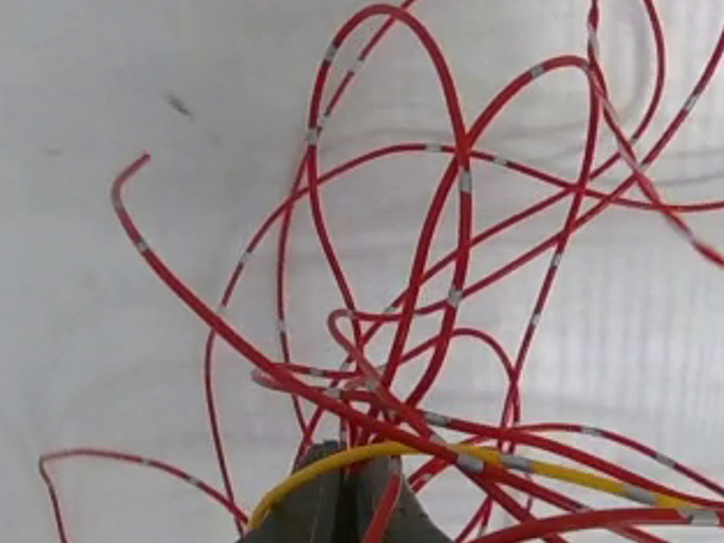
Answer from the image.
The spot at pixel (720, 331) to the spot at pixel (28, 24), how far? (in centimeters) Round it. 18 centimeters
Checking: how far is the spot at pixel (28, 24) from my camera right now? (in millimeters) 210 millimeters
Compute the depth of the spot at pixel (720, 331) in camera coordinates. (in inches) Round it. 9 inches
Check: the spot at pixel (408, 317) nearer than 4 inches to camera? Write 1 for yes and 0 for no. 0
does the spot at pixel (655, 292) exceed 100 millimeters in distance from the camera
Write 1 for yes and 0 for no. 1
